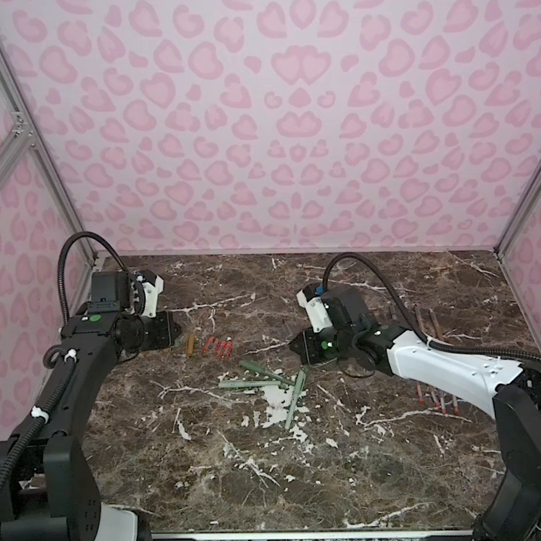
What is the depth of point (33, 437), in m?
0.44
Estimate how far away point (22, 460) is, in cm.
40.6
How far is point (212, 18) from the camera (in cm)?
83.0
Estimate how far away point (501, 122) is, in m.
0.98
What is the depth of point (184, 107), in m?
0.95
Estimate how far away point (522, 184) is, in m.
1.11
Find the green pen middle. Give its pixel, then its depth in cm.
(257, 367), 99.6 cm
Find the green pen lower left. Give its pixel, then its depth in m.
(225, 383), 0.965 m
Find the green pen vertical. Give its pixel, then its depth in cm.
(300, 380), 96.9 cm
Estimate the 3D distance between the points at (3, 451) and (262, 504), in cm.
51.8
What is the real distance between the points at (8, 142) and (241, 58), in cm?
51.2
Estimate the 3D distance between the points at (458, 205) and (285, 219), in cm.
46.2
